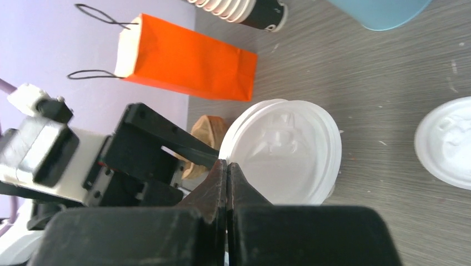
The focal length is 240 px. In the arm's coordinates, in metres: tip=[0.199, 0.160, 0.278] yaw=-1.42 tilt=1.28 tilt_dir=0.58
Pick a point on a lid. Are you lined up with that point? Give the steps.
Lid: at (444, 129)
Going straight down, the gripper lands at: (260, 166)
Error right in the picture: about 0.051 m
Error up in the picture: about 0.042 m
Picture right, in the arm's axes = (cos(yaw), sin(yaw)) = (cos(-1.42), sin(-1.42)) = (0.150, -0.989)
Picture up, in the arm's axes = (-sin(yaw), cos(yaw)) = (0.989, 0.150)
Move = error right * picture right + error up * picture up = 0.051 * (0.150, -0.989) + 0.042 * (0.989, 0.150) = (0.049, -0.044) m
New position = tip + move = (0.199, 0.160) + (0.049, -0.044) = (0.248, 0.116) m
Distance to move = sqrt(0.049^2 + (-0.044)^2) = 0.066 m
Lined up (within 0.02 m)? 0.066 >= 0.02, so no
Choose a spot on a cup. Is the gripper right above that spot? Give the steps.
Cup: at (381, 15)
Going straight down, the gripper lands at: (260, 166)
Error right in the picture: about 0.014 m
Error up in the picture: about 0.194 m
Picture right, in the arm's axes = (cos(yaw), sin(yaw)) = (cos(-1.42), sin(-1.42)) = (0.150, -0.989)
Picture up, in the arm's axes = (-sin(yaw), cos(yaw)) = (0.989, 0.150)
Move = error right * picture right + error up * picture up = 0.014 * (0.150, -0.989) + 0.194 * (0.989, 0.150) = (0.194, 0.015) m
New position = tip + move = (0.199, 0.160) + (0.194, 0.015) = (0.393, 0.175) m
Distance to move = sqrt(0.194^2 + 0.015^2) = 0.195 m
Lined up (within 0.02 m)? 0.195 >= 0.02, so no
